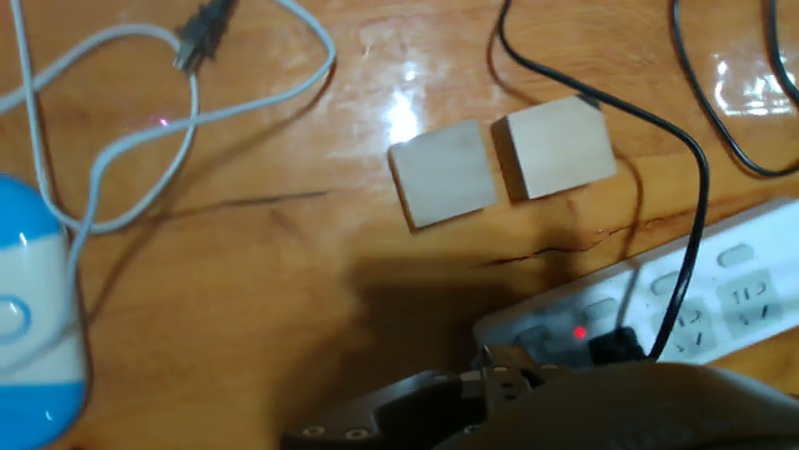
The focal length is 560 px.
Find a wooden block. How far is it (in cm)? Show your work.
Position in the image: (440, 161)
Opposite edges: (399, 188), (487, 160)
Size in pixels = sqrt((487 - 399)**2 + (188 - 160)**2) = 92 px
Actual size ~ 5.0 cm
Depth = focal length * actual size / size in pixels = 560 * 5.0 / 92 = 30.4 cm
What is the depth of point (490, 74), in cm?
35.3
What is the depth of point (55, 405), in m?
0.325
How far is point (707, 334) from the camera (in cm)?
33.8
